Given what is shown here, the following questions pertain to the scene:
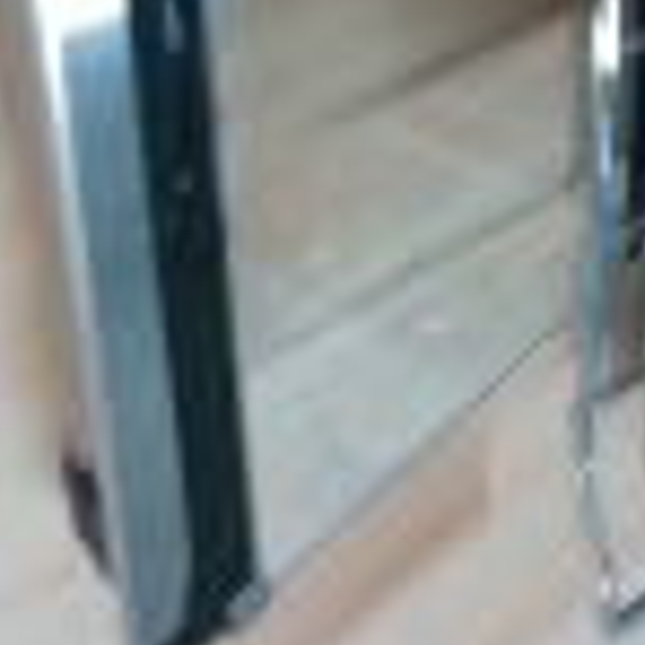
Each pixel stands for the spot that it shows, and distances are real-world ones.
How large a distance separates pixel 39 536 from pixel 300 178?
0.082m

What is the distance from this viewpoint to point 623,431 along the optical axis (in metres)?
0.371

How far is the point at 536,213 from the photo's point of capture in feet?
0.997

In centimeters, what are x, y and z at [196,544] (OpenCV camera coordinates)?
(-2.4, 3.1, 20.8)

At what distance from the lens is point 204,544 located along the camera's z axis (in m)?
0.210

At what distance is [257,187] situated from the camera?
0.245 meters

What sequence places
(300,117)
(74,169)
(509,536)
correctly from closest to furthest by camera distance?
(74,169) < (300,117) < (509,536)

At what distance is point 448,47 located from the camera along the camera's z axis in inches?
10.55

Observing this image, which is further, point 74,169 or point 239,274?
point 239,274

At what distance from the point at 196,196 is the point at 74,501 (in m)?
0.066

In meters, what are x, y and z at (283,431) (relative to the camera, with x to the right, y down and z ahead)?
(-0.010, 0.020, 0.270)

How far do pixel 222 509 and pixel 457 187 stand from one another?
0.106 meters

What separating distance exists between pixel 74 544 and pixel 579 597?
205 millimetres

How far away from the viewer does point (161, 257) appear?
0.186 metres

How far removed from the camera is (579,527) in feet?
1.215

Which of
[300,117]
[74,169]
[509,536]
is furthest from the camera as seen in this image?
[509,536]

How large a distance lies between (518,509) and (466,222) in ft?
0.294

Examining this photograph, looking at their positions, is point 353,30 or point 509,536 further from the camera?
point 509,536

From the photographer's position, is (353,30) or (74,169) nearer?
(74,169)

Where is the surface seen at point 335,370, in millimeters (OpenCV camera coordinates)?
(3, 9, 275)

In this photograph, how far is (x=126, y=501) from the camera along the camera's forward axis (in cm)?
19.5

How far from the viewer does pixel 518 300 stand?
1.014 ft

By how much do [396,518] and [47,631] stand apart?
0.102 m
